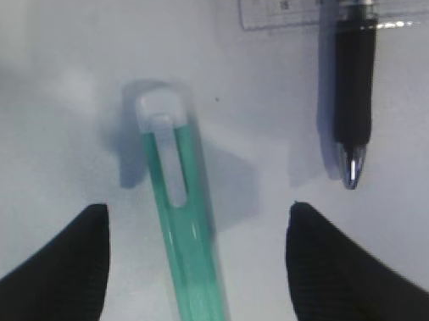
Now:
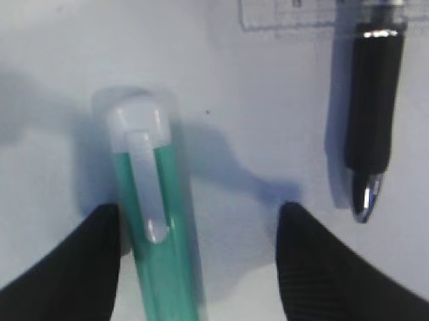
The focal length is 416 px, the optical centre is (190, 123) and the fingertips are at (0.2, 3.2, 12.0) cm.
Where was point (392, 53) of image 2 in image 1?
[367, 44]
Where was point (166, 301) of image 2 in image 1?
[188, 259]
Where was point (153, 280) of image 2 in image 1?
[176, 241]
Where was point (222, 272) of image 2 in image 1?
[233, 231]
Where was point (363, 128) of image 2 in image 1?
[346, 107]
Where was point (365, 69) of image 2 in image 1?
[345, 57]
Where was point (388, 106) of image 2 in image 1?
[367, 88]
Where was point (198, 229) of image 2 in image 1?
[213, 199]
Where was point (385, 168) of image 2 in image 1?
[368, 141]
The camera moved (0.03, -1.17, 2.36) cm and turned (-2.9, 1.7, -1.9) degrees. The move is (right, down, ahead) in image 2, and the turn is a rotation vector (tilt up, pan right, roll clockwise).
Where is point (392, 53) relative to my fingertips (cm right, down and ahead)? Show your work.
Match in image 1: (367, 44)
Lens distortion: small
Without the rotation = (367, 44) rotated by (2.9, -1.7, 1.9) degrees = (357, 29)
Disparity in x = 357 − 392 = -35 px
Pixels from centre = 357 − 190 = 167 px
Depth = (focal length × move right − pixels from centre × move ahead) / disparity = (416 × 0.03 − 167 × 2.36) / (-35) = (12.48 − 394.12) / (-35) = -381.64 / (-35) = 10.9 cm
Right of the camera = (x − centre x) × depth / focal length = (392 − 190) × 10.9 / 416 = 5.3 cm
Down from the camera = (y − centre y) × depth / focal length = (53 − 123) × 10.9 / 416 = -1.8 cm
From the fingertips = (right, down, depth) − fingertips = (5.3, -1.8, 10.9) − (0.2, 3.2, 12.0) = (5.1, -5.0, -1.1) cm
Would the fingertips close on that exact spot? no
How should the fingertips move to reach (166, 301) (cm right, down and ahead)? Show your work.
Match in image 1: (188, 259)
Lens distortion: small
Without the rotation = (188, 259) rotated by (2.9, -1.7, 1.9) degrees = (172, 236)
Disparity in y = 236 − 301 = -65 px
Pixels from centre = 236 − 123 = 113 px
Depth = (focal length × move down − pixels from centre × move ahead) / disparity = (416 × (-1.17) − 113 × 2.36) / (-65) = (-486.72 − 266.68) / (-65) = -753.4 / (-65) = 11.6 cm
Right of the camera = (x − centre x) × depth / focal length = (166 − 190) × 11.6 / 416 = -0.7 cm
Down from the camera = (y − centre y) × depth / focal length = (301 − 123) × 11.6 / 416 = 5.0 cm
From the fingertips = (right, down, depth) − fingertips = (-0.7, 5.0, 11.6) − (0.2, 3.2, 12.0) = (-0.9, 1.8, -0.4) cm
Would the fingertips close on that exact spot? maybe
